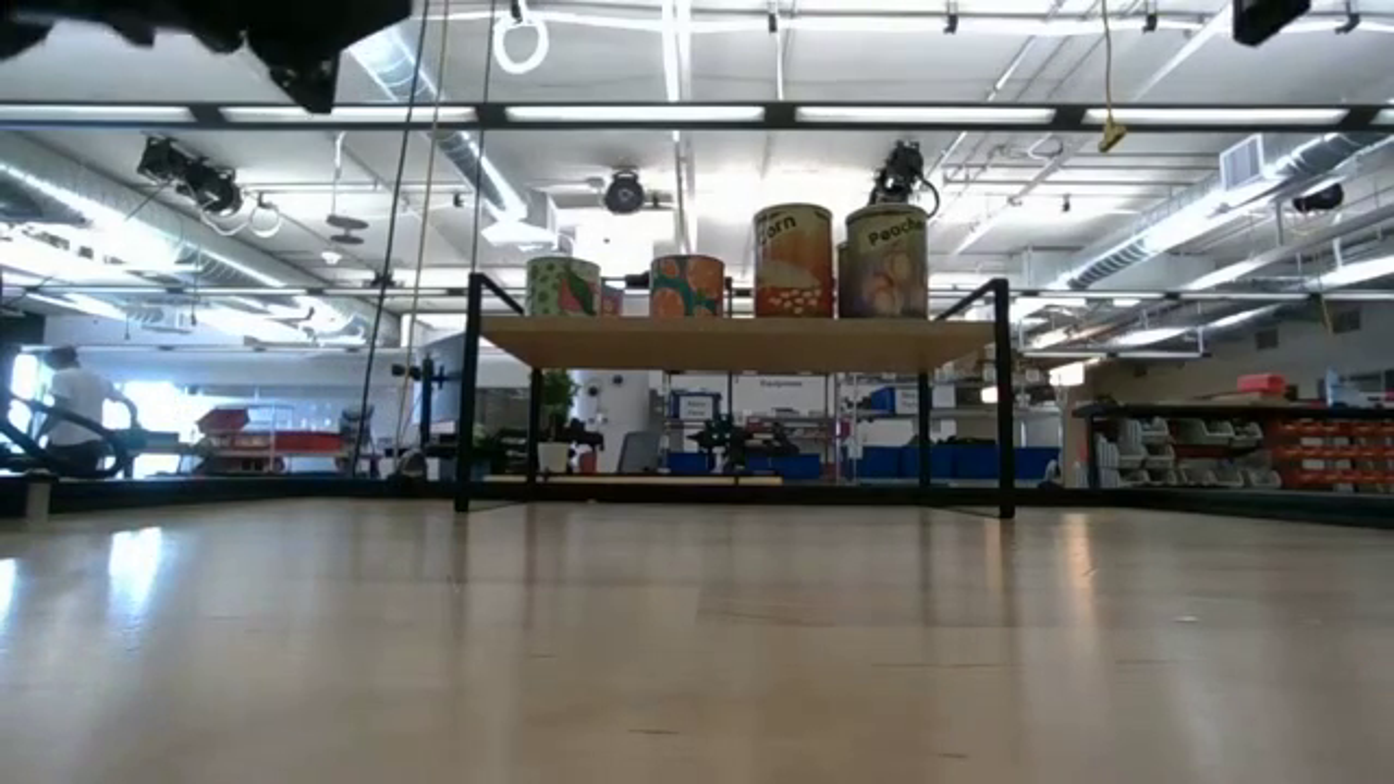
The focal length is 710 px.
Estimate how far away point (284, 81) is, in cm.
40.4
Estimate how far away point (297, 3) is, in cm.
37.3
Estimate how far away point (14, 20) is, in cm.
36.4
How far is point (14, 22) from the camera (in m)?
0.364
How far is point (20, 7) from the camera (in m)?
0.353
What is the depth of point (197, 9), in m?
0.345
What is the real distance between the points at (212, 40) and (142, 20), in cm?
3.0
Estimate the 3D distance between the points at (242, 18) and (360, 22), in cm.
5.9
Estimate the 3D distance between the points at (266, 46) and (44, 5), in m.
0.095
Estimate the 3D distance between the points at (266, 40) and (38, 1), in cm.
9.8
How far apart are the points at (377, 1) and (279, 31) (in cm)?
5.7
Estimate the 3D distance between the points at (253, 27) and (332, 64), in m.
0.067
